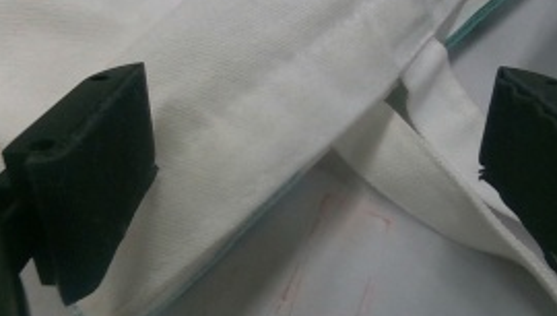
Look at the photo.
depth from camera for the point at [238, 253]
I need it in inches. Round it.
roughly 6 in

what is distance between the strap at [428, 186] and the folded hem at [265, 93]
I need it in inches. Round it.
roughly 3 in

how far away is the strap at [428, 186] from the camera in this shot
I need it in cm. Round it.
roughly 14 cm

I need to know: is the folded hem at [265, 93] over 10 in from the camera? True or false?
false

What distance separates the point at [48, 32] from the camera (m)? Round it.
roughly 0.14 m

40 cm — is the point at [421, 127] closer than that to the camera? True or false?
true

